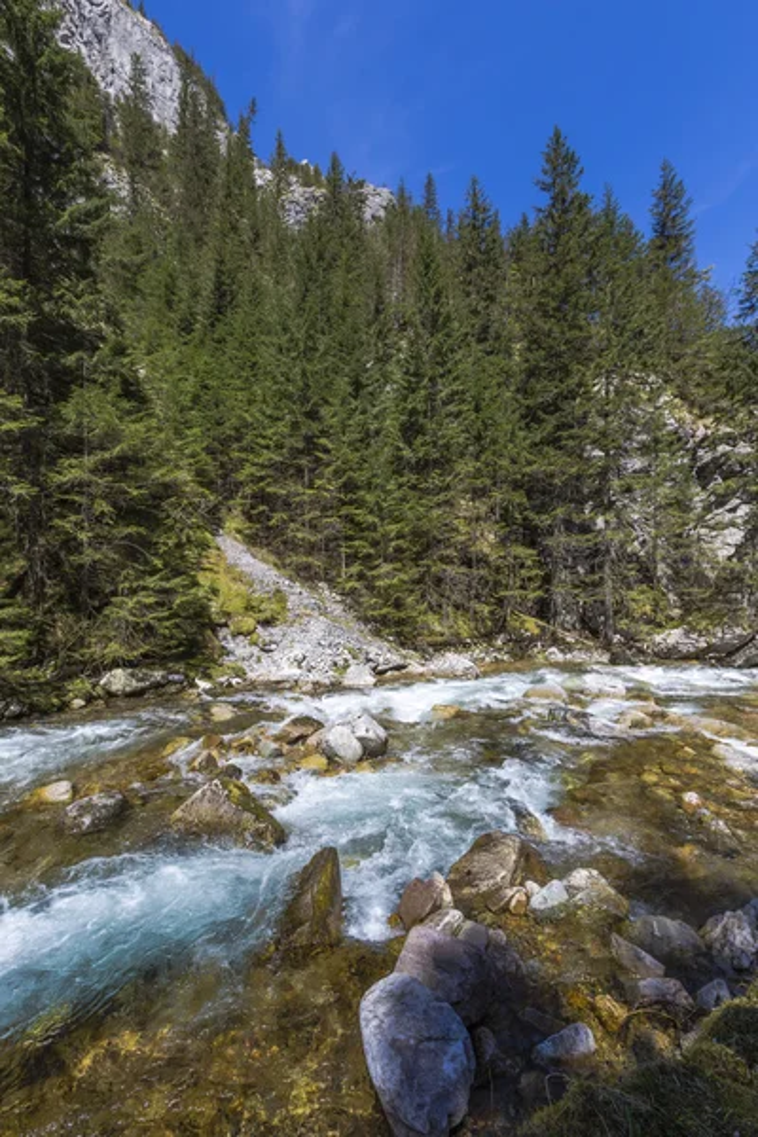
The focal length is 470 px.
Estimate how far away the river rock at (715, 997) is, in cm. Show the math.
Edges: (696, 1004), (728, 985)
Actual size: about 29.0 cm
Size in pixels = sqrt((728 - 696)^2 + (1004 - 985)^2) = 37 px
Depth = focal length * actual size / size in pixels = 470 * 29.0 / 37 = 368.4 cm
